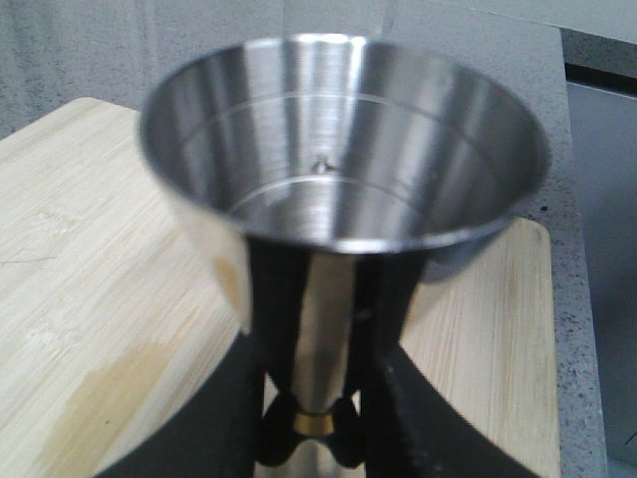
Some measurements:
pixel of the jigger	column 336, row 147
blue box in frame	Nope
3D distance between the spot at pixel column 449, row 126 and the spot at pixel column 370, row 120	18 mm
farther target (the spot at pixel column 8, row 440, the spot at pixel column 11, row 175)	The spot at pixel column 11, row 175
